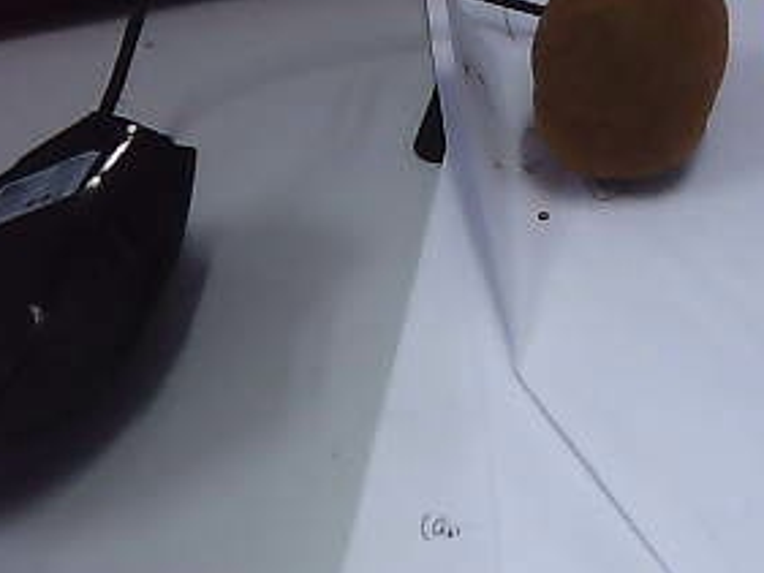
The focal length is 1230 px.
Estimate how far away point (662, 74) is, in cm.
31.7
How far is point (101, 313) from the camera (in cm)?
27.4
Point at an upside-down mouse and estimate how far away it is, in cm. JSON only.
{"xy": [17, 310], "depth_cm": 26.0}
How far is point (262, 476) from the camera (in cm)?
28.4
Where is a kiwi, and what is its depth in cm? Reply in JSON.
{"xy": [634, 55], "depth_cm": 31.4}
